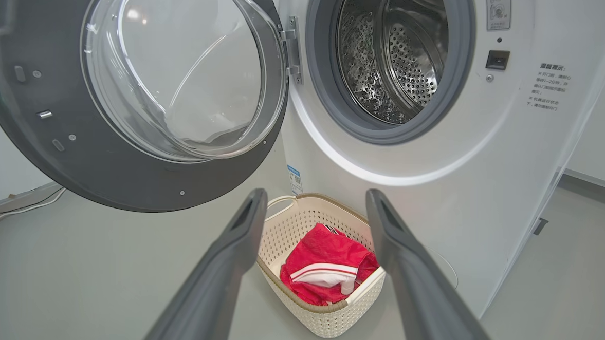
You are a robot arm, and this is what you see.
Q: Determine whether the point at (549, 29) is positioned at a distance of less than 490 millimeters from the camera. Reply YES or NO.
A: YES
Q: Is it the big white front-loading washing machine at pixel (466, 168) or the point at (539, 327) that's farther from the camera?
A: the point at (539, 327)
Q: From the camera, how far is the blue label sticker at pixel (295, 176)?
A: about 676 millimeters
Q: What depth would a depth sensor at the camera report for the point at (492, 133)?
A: about 312 millimeters
